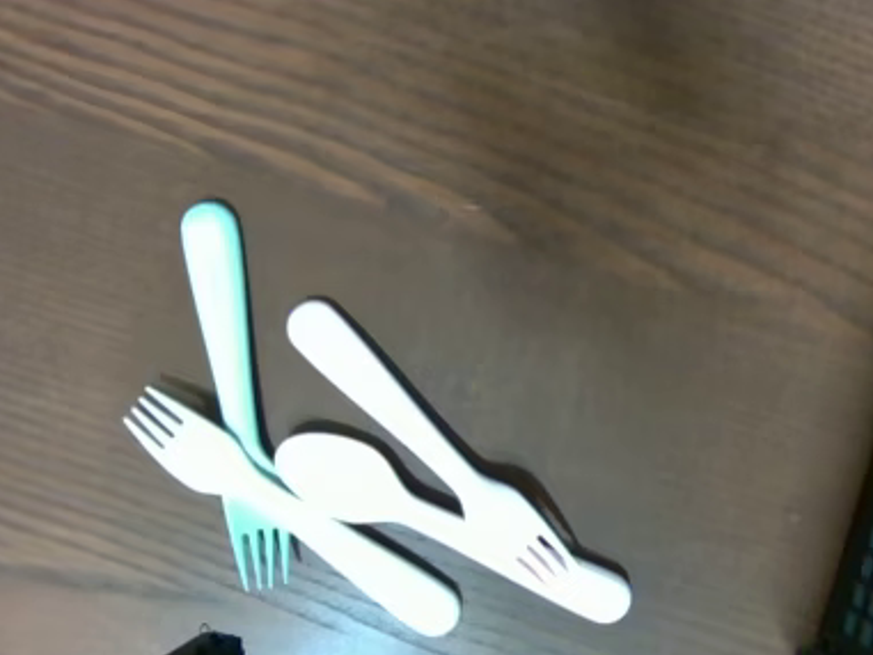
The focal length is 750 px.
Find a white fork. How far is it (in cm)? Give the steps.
Position in the image: (191, 445)
Opposite edges: (133, 408), (451, 628)
Size in the image = sqrt((451 - 133)^2 + (628 - 408)^2) = 387 px
Actual size ≈ 16.0 cm
Distance from the camera = focal length * actual size / size in the image = 750 * 16.0 / 387 = 31.0 cm
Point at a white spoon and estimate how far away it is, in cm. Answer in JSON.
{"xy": [337, 475], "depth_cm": 30.7}
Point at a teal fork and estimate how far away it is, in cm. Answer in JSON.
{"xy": [211, 225], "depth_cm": 30.5}
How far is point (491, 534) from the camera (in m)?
0.31
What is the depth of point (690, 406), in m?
0.32
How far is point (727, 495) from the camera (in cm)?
32.4
